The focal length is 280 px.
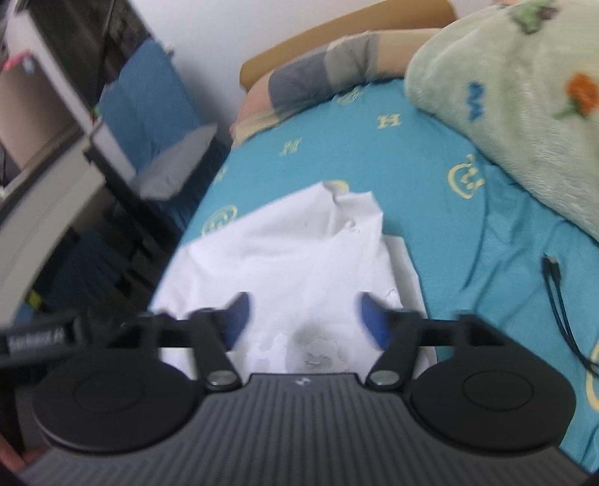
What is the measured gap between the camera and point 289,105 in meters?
0.651

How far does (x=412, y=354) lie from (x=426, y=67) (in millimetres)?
399

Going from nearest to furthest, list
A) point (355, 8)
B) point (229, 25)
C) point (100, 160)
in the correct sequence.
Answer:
point (100, 160) → point (355, 8) → point (229, 25)

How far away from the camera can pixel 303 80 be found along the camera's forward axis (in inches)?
24.57

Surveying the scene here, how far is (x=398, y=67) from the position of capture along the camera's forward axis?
535 mm

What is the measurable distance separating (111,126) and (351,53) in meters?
1.438

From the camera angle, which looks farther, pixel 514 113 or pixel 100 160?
pixel 100 160

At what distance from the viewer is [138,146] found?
1294 millimetres

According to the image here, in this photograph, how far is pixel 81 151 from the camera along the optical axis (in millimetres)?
603

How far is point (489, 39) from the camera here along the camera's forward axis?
0.208 metres

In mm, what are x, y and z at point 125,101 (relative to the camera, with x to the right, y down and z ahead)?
(-908, -650, 1100)

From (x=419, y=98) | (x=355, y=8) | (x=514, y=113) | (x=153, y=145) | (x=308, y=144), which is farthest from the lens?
(x=153, y=145)

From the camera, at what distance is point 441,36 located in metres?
0.299

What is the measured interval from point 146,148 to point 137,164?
7.28 inches

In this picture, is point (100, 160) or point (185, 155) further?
point (185, 155)

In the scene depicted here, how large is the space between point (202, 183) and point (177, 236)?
221 millimetres

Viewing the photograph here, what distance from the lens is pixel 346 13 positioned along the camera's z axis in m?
0.789

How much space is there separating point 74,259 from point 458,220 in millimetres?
1256

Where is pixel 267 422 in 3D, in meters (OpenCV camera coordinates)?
(-0.006, 0.036, 0.042)

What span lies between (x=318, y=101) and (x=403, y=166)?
39.6cm

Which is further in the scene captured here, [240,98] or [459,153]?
[240,98]

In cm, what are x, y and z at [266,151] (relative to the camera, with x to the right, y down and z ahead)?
(-7.8, -16.5, 58.2)

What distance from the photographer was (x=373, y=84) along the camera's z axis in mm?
596
